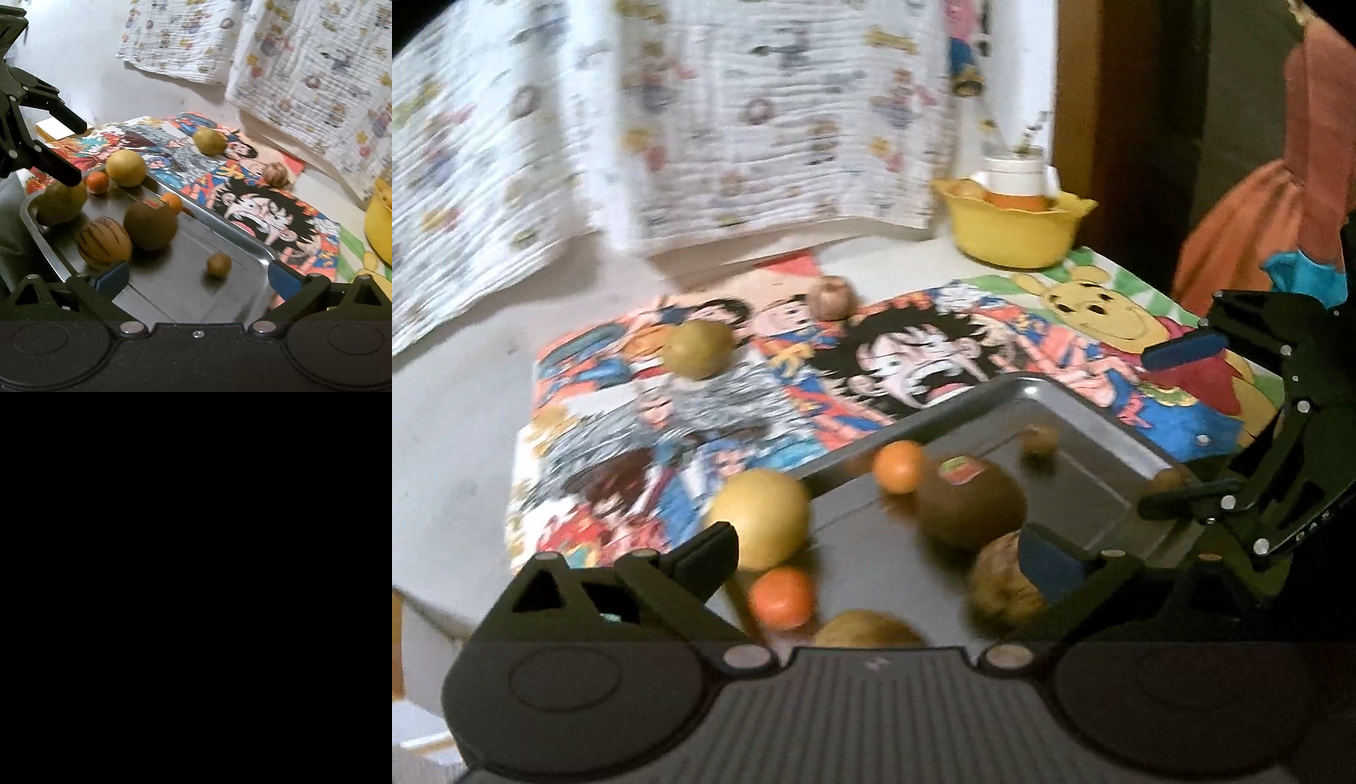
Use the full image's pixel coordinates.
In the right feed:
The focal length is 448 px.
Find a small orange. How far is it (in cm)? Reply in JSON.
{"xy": [899, 466], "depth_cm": 26.8}
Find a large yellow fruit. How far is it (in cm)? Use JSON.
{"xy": [760, 518], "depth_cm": 22.3}
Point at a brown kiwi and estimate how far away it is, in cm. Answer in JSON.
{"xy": [971, 504], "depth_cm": 22.4}
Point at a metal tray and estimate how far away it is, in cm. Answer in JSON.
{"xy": [1095, 472], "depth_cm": 29.3}
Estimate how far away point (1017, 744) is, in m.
0.04
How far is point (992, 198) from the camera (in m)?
0.53
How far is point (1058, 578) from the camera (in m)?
0.11
